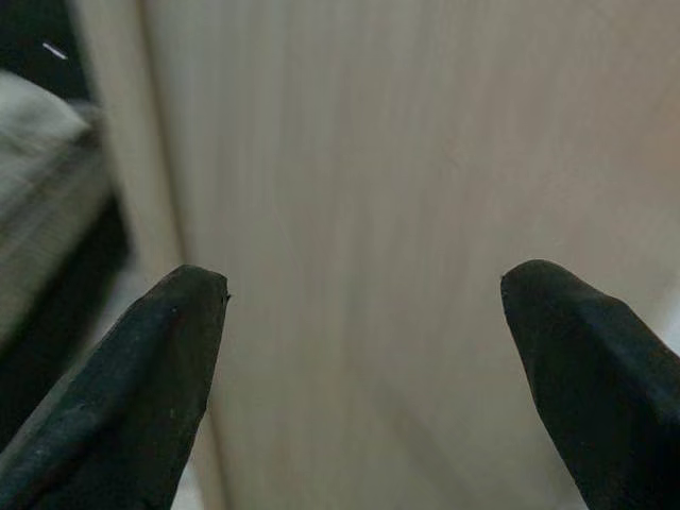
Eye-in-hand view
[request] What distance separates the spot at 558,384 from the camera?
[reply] around 7.9 cm
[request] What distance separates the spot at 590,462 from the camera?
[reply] around 7.3 cm
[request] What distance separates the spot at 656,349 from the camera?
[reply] around 6.4 cm
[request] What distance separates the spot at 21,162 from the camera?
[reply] around 85.5 cm
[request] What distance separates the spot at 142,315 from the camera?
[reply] around 7.1 cm
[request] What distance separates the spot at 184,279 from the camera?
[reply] around 8.4 cm
